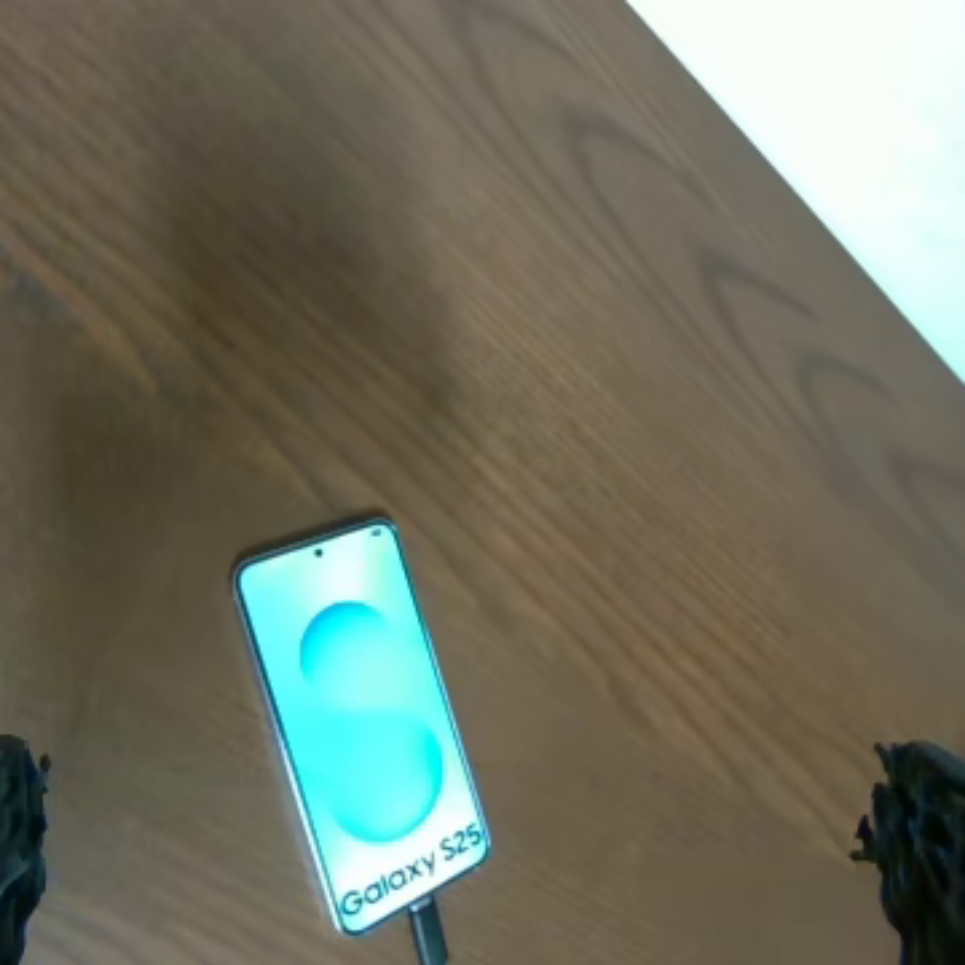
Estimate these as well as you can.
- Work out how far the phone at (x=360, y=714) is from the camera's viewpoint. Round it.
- Approximately 0.33 m.
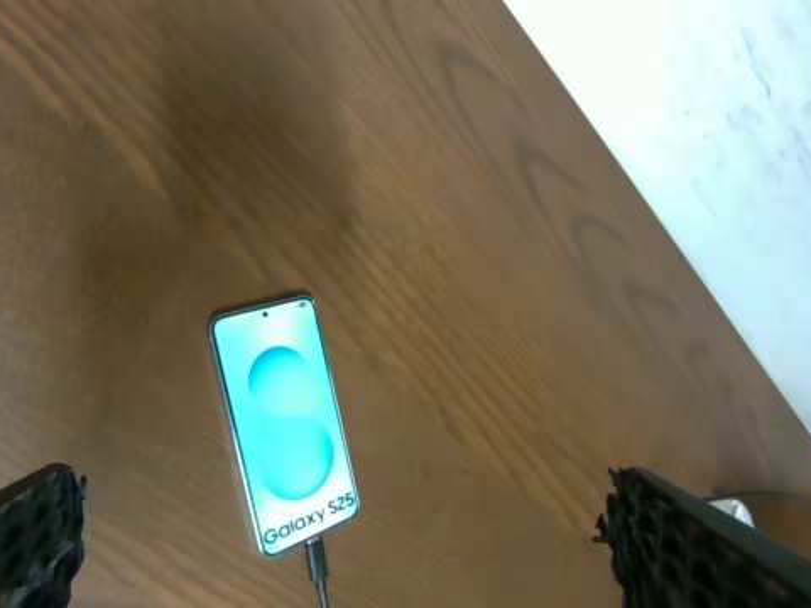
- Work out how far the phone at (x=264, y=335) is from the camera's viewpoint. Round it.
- Approximately 0.33 m.
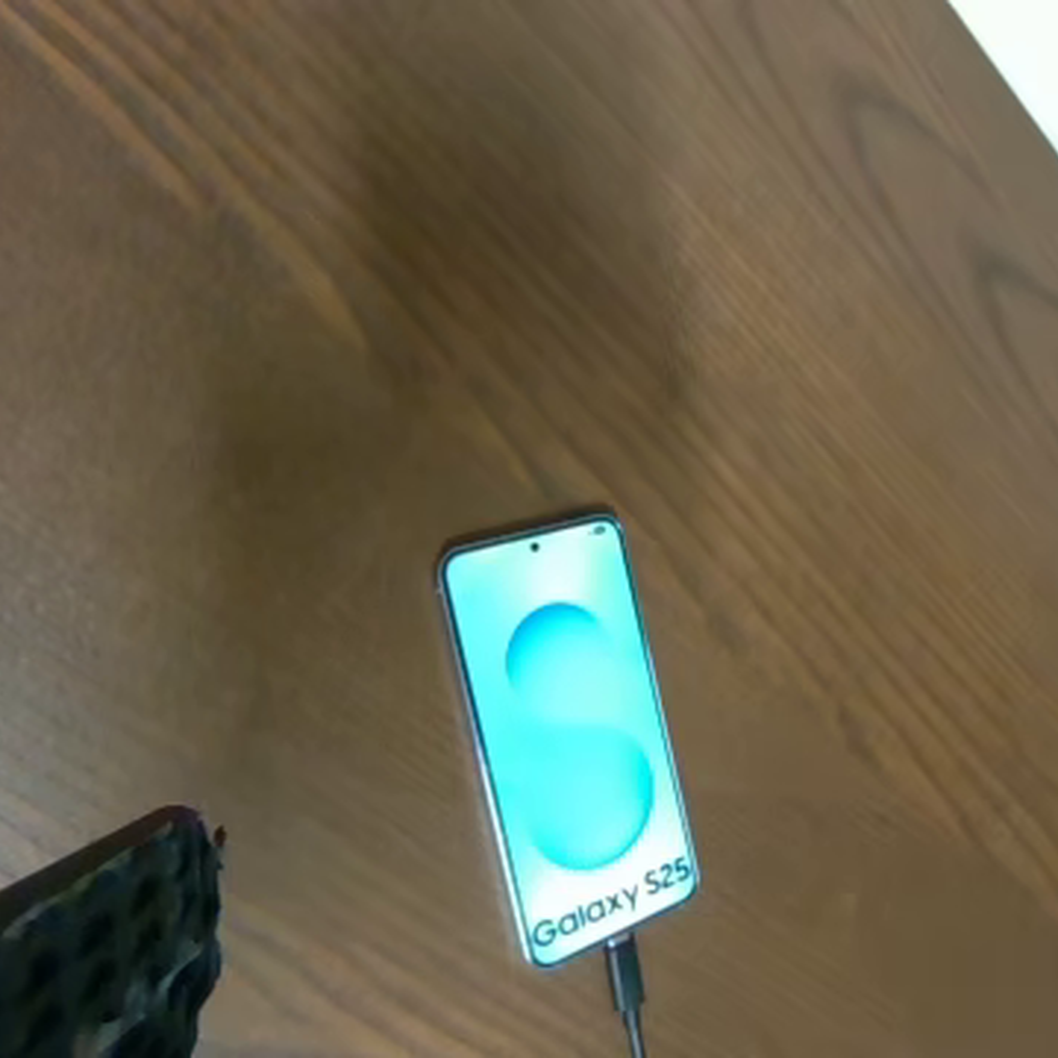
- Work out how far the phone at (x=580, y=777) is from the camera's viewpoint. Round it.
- Approximately 0.33 m.
